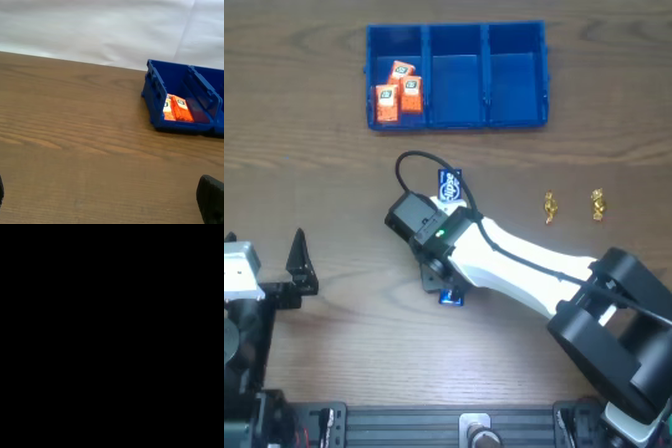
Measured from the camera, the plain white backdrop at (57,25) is 53.3 centimeters away.
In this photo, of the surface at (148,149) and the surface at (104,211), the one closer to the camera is the surface at (104,211).
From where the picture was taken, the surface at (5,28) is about 53.2 centimeters away.
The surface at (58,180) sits 26.4 centimeters from the camera.
